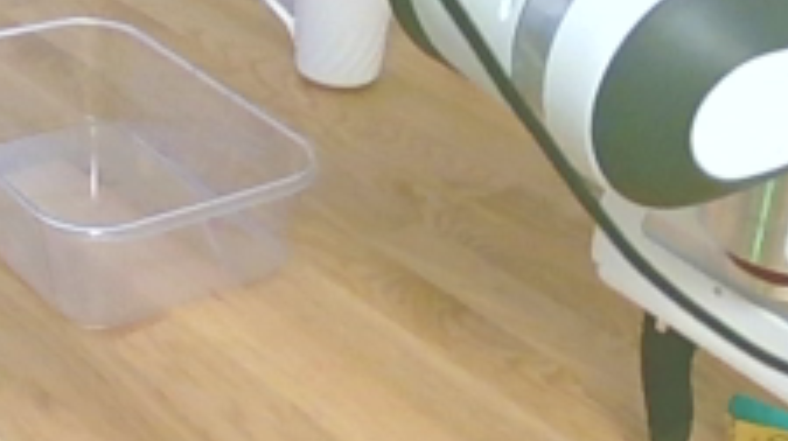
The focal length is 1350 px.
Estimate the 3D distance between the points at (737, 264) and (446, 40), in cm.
15.6
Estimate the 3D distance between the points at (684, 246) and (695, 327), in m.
0.038
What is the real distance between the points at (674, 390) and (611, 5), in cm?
27.4
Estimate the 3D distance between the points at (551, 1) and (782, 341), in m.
0.205
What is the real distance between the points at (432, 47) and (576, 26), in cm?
9.8
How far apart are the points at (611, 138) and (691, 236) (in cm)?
17.9
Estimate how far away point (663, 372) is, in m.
0.654
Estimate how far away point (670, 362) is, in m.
0.647
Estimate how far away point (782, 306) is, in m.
0.564
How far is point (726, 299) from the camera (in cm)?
58.6
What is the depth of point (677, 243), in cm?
60.1
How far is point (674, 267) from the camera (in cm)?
60.6
